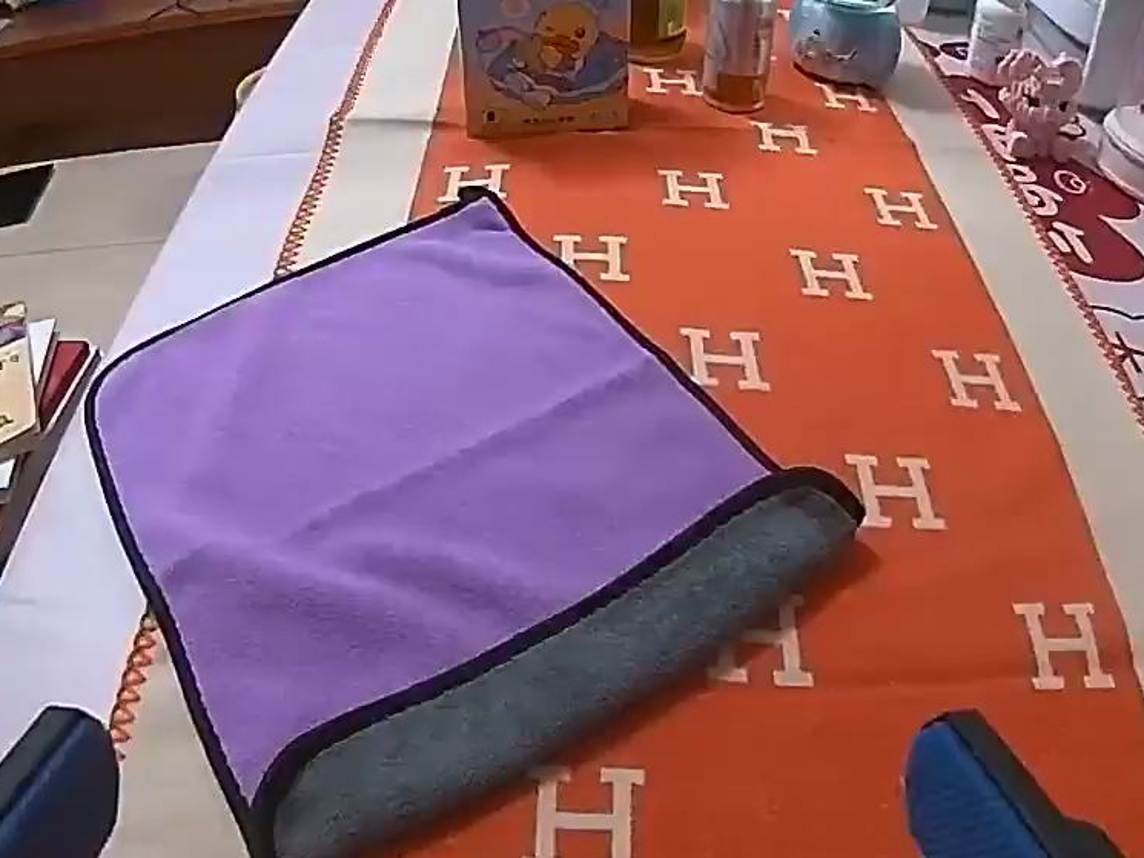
The grey underside seen at 416,765 is roughly 0.041 m across.
A string stretched from the purple towel seen at 426,514 to the grey underside seen at 416,765 would measure 0.131 m.
From where the picture was taken, the purple towel seen at 426,514 is about 0.435 m away.
